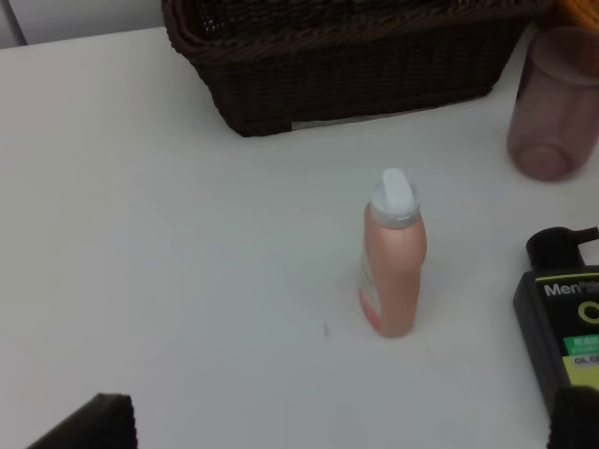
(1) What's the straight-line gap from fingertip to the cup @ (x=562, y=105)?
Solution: 37.1 cm.
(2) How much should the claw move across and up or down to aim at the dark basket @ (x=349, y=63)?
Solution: 1.8 cm right / 2.0 cm up.
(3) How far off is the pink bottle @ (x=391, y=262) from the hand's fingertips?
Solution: 23.7 cm.
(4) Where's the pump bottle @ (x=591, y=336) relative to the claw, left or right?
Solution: Right.
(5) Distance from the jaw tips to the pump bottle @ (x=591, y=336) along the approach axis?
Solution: 22.0 cm.
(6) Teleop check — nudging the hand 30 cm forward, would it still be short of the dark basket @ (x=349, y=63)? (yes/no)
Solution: Yes.
